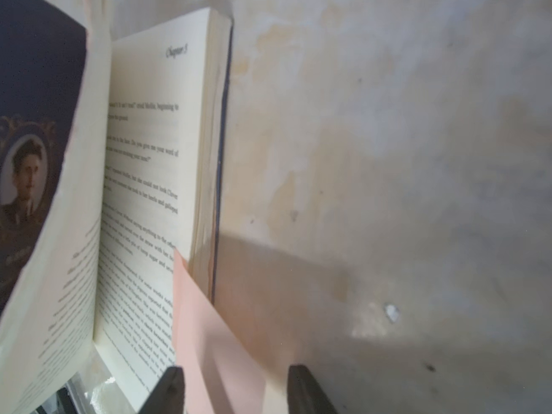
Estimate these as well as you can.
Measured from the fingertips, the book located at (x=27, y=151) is 10.8 centimetres away.
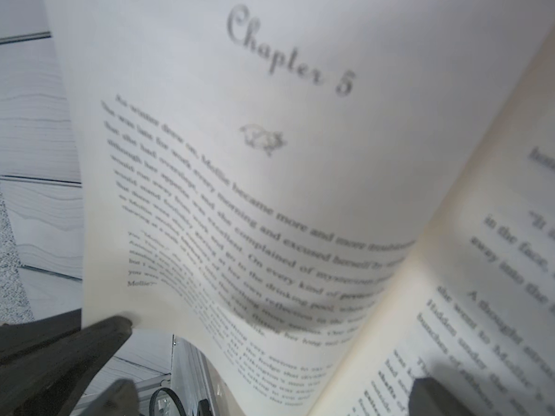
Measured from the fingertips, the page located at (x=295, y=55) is 8.4 centimetres away.
